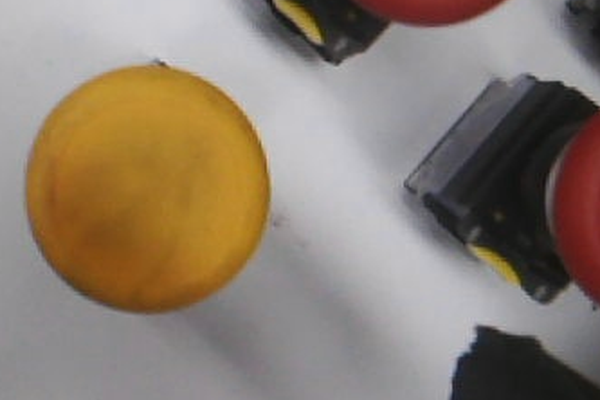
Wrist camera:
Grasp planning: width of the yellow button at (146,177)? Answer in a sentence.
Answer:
Measured across, the yellow button at (146,177) comes to 37 millimeters.
